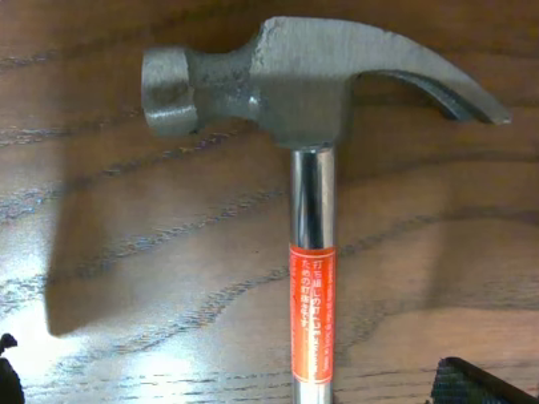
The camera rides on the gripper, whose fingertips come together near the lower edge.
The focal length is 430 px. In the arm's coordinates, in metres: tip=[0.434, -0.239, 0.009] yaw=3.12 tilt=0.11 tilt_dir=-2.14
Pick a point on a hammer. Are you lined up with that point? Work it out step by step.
Hammer: pixel (274, 84)
Where the gripper would land: (217, 347)
Error right in the image ≈ 0.009 m
Error up in the image ≈ 0.064 m
Image right, in the arm's axes = (cos(yaw), sin(yaw)) = (cos(3.12), sin(3.12)) = (-1.000, 0.022)
Image up, in the arm's axes = (-sin(yaw), cos(yaw)) = (-0.022, -1.000)
Move = error right × image right + error up × image up = 0.009 × (-1.000, 0.022) + 0.064 × (-0.022, -1.000) = (-0.010, -0.064) m
Target = tip + move = (0.434, -0.239) + (-0.010, -0.064) = (0.424, -0.303) m
Length of the move = √((-0.010)² + (-0.064)²) = 0.065 m
Lined up (within 0.02 m)? 0.065 ≥ 0.02, so no
